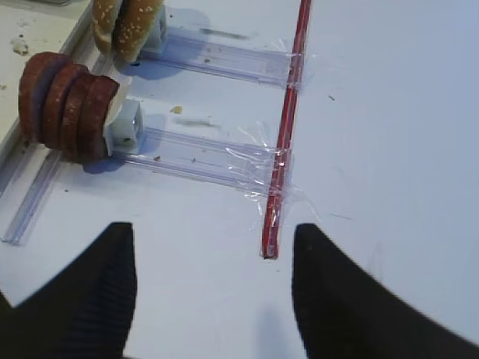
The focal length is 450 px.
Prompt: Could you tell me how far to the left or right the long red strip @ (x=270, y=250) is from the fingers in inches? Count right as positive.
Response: +1.5

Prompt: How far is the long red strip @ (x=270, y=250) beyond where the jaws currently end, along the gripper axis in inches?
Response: 6.0

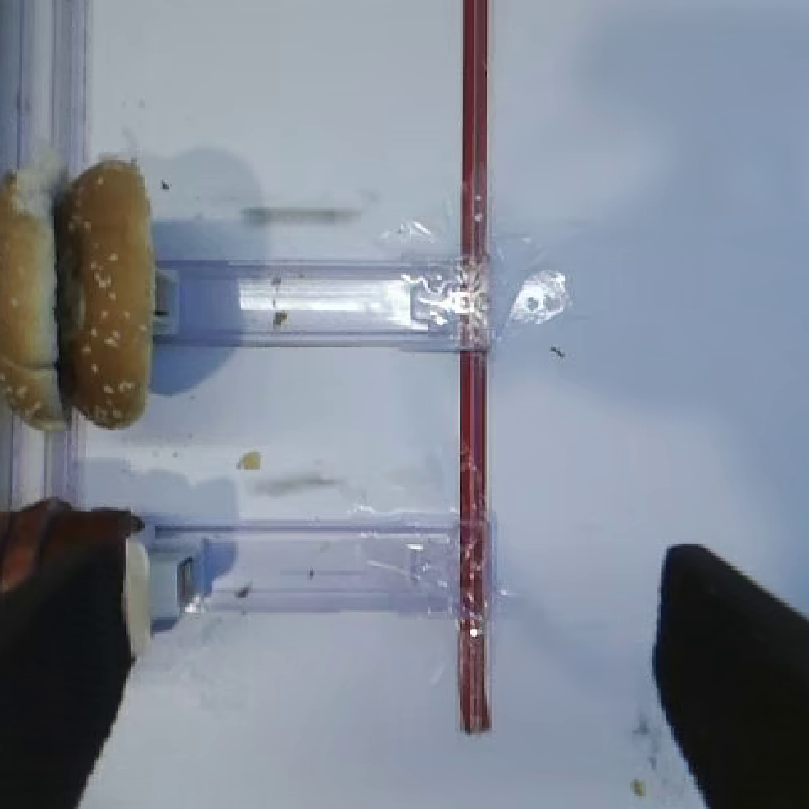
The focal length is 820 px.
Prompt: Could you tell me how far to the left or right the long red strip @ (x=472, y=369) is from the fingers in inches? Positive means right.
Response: +1.4

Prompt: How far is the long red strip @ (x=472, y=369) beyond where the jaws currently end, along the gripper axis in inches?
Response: 8.4

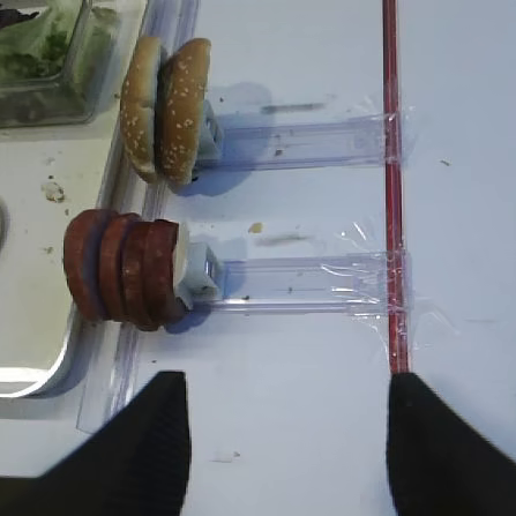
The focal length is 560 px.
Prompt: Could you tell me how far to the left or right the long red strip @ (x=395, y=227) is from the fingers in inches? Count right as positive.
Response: +2.7

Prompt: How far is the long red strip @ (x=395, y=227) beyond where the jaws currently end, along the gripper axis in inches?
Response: 9.5

